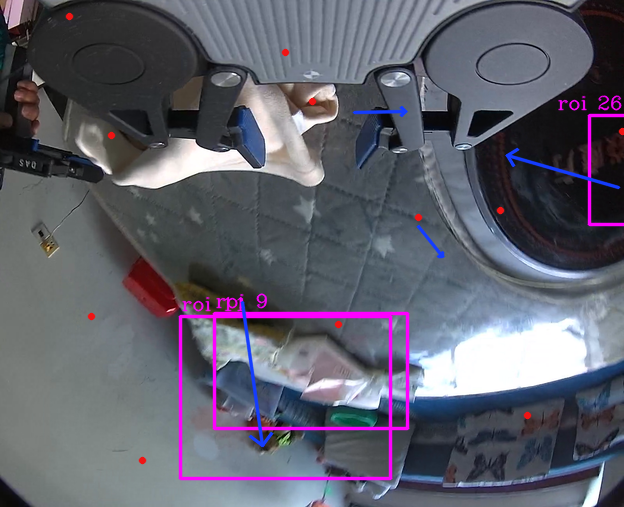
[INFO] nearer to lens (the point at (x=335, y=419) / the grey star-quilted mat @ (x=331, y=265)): The grey star-quilted mat @ (x=331, y=265)
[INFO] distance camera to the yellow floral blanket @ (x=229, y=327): 38 centimetres
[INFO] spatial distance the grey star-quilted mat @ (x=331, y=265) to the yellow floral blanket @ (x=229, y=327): 20 centimetres
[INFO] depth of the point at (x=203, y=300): 40 centimetres
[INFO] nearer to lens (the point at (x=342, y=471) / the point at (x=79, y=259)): The point at (x=79, y=259)
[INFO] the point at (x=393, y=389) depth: 39 centimetres
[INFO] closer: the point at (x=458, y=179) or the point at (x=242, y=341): The point at (x=458, y=179)
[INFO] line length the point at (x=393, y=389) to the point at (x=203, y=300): 32 centimetres
